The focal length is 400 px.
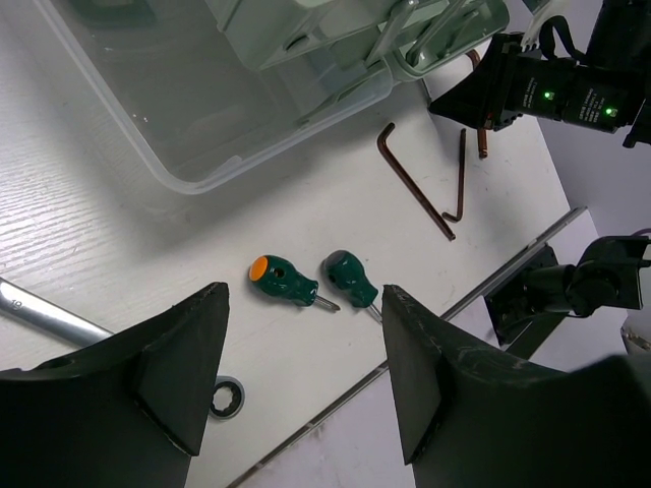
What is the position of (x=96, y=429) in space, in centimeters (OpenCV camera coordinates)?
(-3.6, 2.9, 6.4)

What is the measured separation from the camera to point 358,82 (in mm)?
298

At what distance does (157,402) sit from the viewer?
87 mm

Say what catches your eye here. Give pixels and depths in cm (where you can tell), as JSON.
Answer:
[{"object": "hex keys", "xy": [411, 185], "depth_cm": 47.1}, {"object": "clear bin", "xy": [193, 153]}, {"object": "orange-capped screwdriver", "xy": [283, 283], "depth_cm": 32.6}, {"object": "long wrench", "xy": [51, 316], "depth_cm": 25.8}]

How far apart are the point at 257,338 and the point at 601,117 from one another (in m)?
0.39

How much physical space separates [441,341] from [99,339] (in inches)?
10.09

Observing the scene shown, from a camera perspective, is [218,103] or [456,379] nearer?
[456,379]

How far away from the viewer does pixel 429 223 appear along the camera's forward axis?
485 mm

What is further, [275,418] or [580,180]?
[580,180]

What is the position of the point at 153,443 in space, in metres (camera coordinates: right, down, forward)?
(-0.035, 0.042, 0.085)

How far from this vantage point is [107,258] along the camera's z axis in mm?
283

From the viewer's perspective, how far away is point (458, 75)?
0.57 m

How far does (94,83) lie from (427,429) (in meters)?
0.32

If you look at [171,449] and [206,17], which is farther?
[206,17]

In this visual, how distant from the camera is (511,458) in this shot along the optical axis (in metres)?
0.06

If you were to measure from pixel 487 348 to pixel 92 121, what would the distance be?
31.2 cm

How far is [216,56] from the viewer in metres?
0.36

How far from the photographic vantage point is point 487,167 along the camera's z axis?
0.58m
